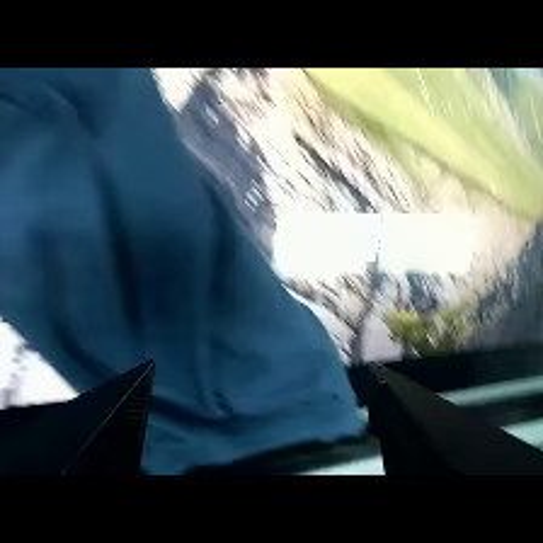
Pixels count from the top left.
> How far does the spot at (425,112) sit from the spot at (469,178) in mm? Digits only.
68
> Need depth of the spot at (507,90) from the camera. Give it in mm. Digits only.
438
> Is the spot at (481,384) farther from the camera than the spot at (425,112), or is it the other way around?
spot at (481,384)
